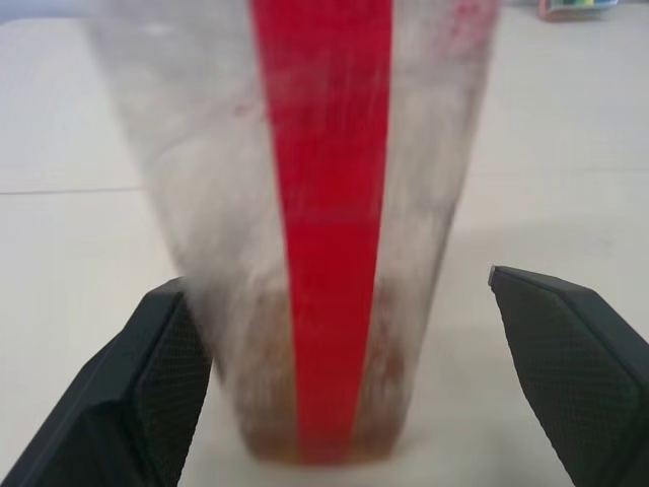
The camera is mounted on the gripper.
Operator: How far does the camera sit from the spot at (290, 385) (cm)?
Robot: ~7.1cm.
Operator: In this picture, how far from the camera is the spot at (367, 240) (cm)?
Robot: ~6.3cm.
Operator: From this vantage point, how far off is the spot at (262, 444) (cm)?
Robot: ~8.5cm.
